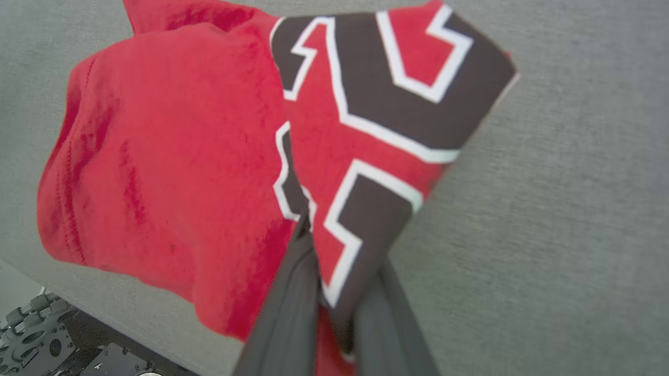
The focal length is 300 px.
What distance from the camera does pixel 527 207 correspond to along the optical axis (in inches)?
5.60

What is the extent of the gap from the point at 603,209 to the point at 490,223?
51 millimetres

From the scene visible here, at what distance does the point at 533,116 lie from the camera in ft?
0.48

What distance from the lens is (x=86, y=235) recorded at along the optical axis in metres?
0.15

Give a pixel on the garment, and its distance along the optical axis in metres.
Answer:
(175, 143), 0.131 metres

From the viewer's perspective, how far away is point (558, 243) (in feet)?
0.45

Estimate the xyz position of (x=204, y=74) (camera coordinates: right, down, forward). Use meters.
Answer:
(-0.055, -0.048, 0.124)

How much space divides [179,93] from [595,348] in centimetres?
21.7

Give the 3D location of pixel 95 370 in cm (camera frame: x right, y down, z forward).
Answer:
(-30.9, 23.8, 37.7)

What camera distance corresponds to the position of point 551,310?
13.7 cm

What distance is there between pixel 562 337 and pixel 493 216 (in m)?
0.06

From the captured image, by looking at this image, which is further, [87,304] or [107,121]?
[87,304]

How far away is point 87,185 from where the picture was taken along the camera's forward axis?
15.2cm

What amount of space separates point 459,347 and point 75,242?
0.20 m

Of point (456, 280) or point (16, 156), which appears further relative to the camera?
point (16, 156)

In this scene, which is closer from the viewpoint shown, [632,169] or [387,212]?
[387,212]

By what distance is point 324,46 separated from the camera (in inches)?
2.96

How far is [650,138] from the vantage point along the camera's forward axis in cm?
13.5
